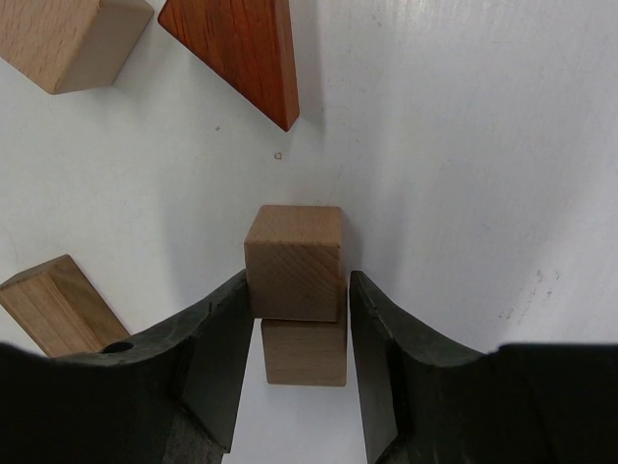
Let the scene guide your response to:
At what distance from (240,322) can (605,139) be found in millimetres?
131

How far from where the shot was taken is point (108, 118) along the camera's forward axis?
13.4 centimetres

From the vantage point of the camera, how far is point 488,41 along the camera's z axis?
0.113 metres

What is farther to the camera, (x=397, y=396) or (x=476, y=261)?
(x=476, y=261)

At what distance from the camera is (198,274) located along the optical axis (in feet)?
0.525

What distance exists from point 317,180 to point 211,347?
71mm

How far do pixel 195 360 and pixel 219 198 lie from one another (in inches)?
3.04

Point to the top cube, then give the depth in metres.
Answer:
(295, 262), 0.120 metres

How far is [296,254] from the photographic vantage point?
0.389 feet

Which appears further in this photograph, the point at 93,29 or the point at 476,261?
the point at 476,261

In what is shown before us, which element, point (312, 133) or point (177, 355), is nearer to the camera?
point (177, 355)

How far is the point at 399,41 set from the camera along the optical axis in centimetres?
11.5

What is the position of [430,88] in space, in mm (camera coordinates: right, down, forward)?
(38, -45, 120)

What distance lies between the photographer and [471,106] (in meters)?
0.121

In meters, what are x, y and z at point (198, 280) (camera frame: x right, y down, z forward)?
(-0.046, 0.020, 0.161)

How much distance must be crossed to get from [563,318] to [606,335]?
21 mm

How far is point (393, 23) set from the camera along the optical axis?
113 mm

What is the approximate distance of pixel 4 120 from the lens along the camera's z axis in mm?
138
